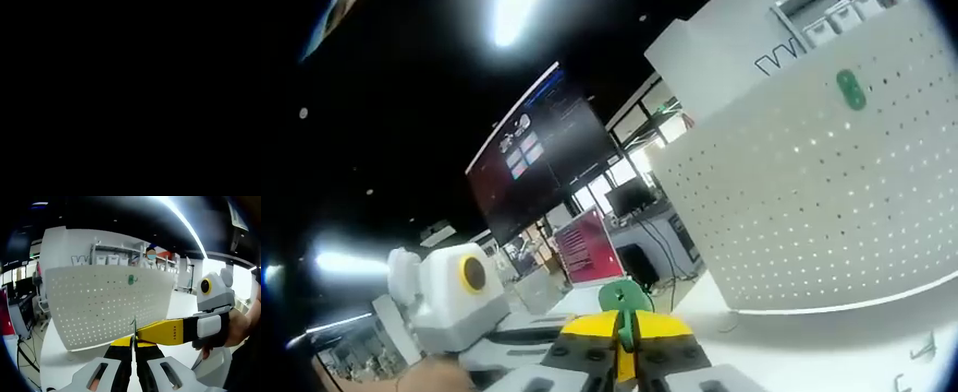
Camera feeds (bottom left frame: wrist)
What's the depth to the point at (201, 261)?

approx. 356.8 centimeters

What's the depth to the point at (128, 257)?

approx. 301.6 centimeters

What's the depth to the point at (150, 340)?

approx. 7.9 centimeters

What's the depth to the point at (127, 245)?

approx. 284.3 centimeters

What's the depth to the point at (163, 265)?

approx. 328.1 centimeters

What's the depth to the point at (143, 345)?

approx. 8.0 centimeters

